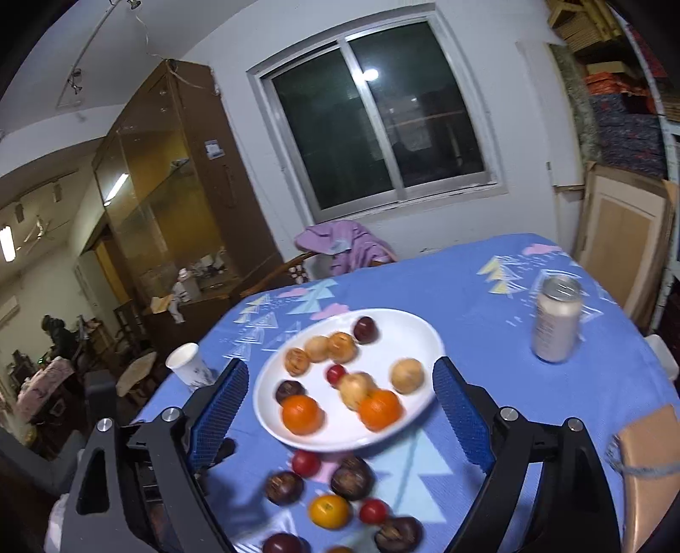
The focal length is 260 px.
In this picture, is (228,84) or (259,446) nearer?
(259,446)

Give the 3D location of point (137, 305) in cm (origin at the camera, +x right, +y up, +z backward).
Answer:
(-153.7, -11.5, -152.3)

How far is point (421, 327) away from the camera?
350 mm

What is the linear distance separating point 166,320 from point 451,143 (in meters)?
2.01

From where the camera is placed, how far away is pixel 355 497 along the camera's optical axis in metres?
0.18

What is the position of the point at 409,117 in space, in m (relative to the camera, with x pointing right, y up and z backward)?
(0.367, 0.941, -1.170)

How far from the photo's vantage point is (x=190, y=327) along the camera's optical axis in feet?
4.45

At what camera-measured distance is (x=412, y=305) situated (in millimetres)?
453

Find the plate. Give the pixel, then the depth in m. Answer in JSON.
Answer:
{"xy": [408, 336], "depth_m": 0.367}

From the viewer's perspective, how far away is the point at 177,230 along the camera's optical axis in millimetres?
1304

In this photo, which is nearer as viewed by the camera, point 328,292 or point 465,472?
point 465,472

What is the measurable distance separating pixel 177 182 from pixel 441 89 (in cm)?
151.6

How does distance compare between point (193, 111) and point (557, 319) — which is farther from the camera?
point (193, 111)

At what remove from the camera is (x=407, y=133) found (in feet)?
3.99

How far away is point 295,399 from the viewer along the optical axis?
278mm

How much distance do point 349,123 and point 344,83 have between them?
0.860ft

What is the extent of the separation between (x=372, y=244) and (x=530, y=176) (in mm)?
942

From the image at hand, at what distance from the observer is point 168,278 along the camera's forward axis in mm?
1561
